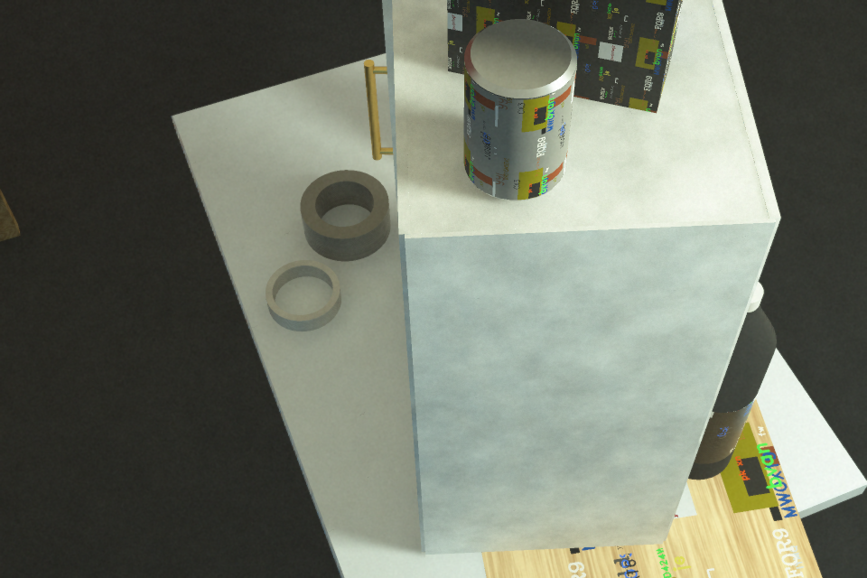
the can at (517, 107) distance from pixel (491, 532) (metres): 0.61
pixel (293, 262) camera depth (metres): 1.48
farther one between the can at (517, 107) and pixel (671, 520): pixel (671, 520)
line length pixel (293, 262) to pixel (283, 262) (metres): 0.04
distance from camera to pixel (1, 96) (metres): 2.62
